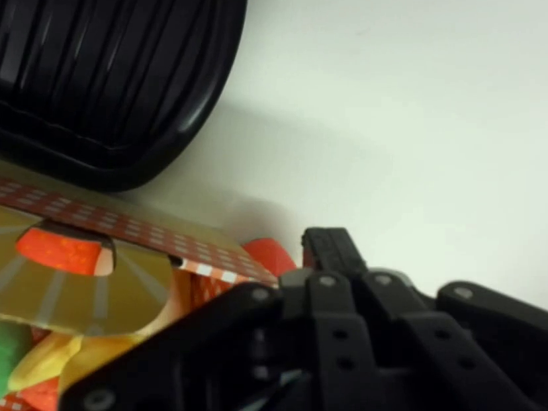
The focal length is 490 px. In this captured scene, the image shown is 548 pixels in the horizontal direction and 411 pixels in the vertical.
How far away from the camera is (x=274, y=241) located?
28.1 cm

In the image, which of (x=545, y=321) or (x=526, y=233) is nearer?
(x=545, y=321)

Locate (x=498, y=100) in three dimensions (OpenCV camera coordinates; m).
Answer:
(0.122, -0.058, 0.276)

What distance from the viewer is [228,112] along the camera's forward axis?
0.266 meters

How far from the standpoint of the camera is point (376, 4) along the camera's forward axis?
25.0 cm

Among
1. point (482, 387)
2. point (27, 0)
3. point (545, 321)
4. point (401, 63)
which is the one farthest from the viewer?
point (401, 63)

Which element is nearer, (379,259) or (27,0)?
(27,0)

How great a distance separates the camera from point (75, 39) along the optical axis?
0.243m

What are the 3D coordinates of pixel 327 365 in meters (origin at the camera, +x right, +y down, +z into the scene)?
(0.010, 0.029, 0.090)

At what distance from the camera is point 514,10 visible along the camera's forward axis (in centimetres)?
25.8

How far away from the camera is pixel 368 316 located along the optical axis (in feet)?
0.400

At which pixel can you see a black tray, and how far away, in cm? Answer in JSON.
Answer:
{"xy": [74, 44], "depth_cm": 24.3}

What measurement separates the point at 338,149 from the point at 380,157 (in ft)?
0.082

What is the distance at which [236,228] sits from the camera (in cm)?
29.4

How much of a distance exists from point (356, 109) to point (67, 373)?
0.201 m

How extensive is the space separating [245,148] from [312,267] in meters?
0.140

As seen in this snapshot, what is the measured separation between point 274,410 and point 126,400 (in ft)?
0.088

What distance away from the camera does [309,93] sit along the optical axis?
266mm
